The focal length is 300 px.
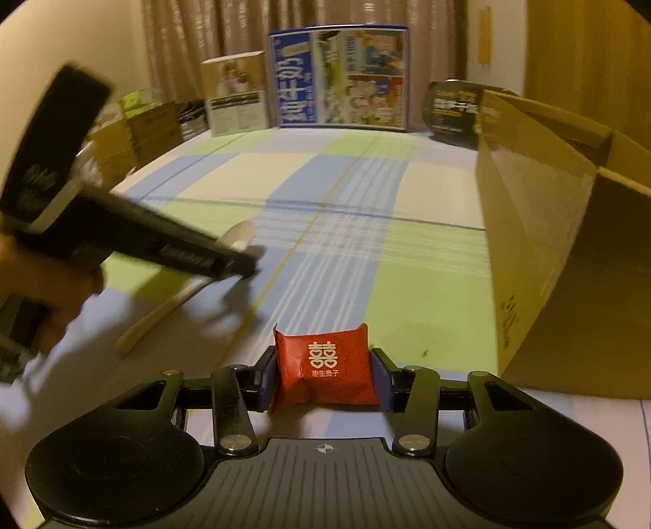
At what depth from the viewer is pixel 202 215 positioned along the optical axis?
32.5cm

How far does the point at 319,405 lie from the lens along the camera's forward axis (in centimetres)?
15.7

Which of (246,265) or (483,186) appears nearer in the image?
(246,265)

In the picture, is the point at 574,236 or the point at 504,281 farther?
the point at 504,281

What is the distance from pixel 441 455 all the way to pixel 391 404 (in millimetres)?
41

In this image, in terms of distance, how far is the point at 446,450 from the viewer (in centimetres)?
5.5

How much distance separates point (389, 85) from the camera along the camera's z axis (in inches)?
18.73

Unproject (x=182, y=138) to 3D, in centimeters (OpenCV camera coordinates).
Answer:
(-68.3, -68.8, 124.3)

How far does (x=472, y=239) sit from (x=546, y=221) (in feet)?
0.508

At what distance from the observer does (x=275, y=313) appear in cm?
20.8

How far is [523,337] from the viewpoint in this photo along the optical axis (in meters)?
0.125

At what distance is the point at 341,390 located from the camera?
126mm

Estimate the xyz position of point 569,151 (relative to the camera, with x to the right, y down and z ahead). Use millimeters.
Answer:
(98, -52, 84)

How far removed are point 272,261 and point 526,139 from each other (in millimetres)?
210

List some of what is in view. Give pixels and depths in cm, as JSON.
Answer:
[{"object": "red candy packet", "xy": [326, 366], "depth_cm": 12.5}, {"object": "spoon", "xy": [163, 313], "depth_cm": 20.9}]

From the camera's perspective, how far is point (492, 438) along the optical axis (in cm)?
5.3

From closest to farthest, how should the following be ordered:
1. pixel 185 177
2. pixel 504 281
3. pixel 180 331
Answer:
pixel 504 281 → pixel 180 331 → pixel 185 177

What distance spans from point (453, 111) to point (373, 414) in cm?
51.4
